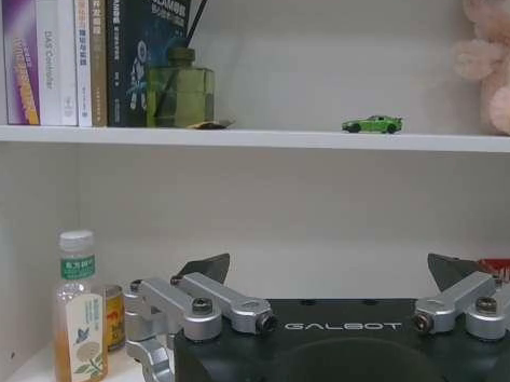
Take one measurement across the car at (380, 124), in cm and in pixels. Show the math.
Actual span ≈ 8.3 cm
Opposite edges: (342, 123), (402, 125)
Span in pixels = sqrt((402 - 342)^2 + (125 - 123)^2) = 60 px
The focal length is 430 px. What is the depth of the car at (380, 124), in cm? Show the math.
Depth = focal length * actual span / span in pixels = 430 * 8.3 / 60 = 59.5 cm
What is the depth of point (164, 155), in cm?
75.3
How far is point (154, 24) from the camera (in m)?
0.626
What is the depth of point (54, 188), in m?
0.681
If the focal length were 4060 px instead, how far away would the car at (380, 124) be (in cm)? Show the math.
Depth = focal length * actual span / span in pixels = 4060 * 8.3 / 60 = 561.6 cm
